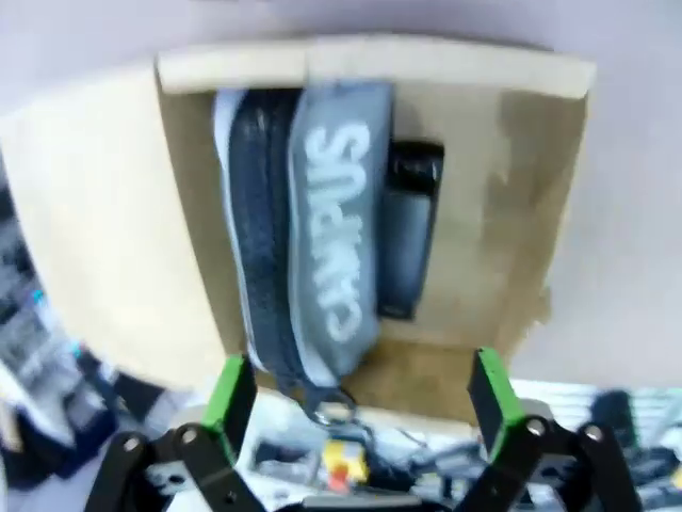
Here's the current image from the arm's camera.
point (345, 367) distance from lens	9.8 inches
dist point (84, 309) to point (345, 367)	8.9 inches
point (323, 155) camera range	6.7 inches
